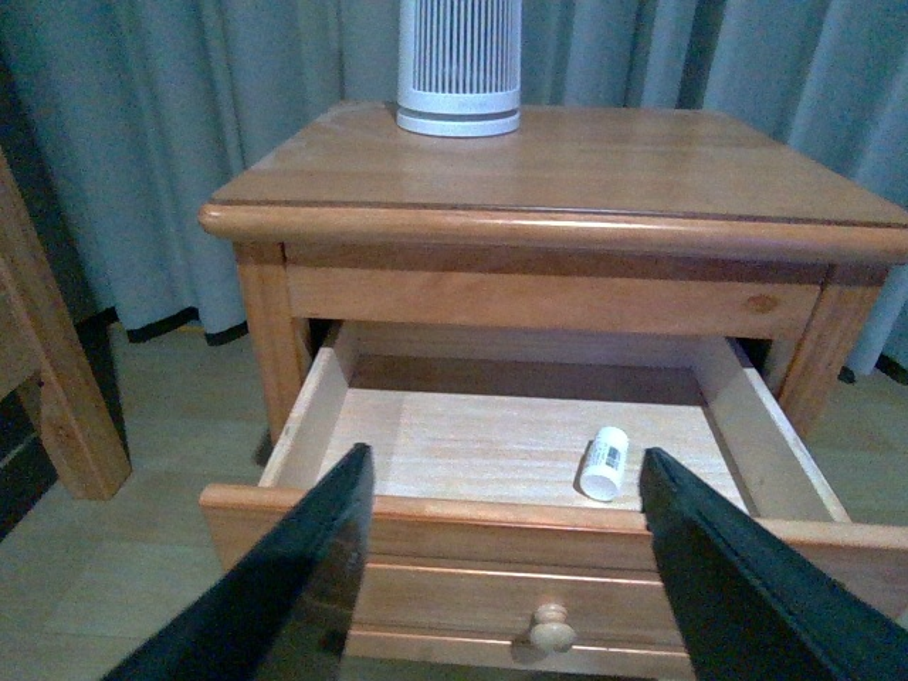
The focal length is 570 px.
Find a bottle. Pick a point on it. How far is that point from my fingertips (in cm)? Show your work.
Where the fingertips would meet: pixel (503, 468), depth: about 10.2 cm
Bottle: pixel (605, 464), depth: about 41.7 cm
Forward = object depth - fingertip depth = 41.7 - 10.2 = 31.5 cm
Right of the fingertips: about 10.3 cm
Down from the fingertips: about 6.4 cm
Total distance = sqrt(forward^2 + right^2 + down^2) = sqrt(31.5^2 + 10.3^2 + 6.4^2) = 33.8 cm
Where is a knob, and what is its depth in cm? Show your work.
Pixel: (551, 626)
Opposite edges: (528, 639), (565, 622)
Size in the image = sqrt((565 - 528)^2 + (639 - 622)^2) = 41 px
Physical size: about 2.2 cm
Depth = focal length * physical size / size in the image = 570 * 2.2 / 41 = 30.6 cm
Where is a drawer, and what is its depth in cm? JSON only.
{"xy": [456, 532], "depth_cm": 28.5}
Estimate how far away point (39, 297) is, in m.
0.618
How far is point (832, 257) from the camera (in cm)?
36.3
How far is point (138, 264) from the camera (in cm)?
104.1
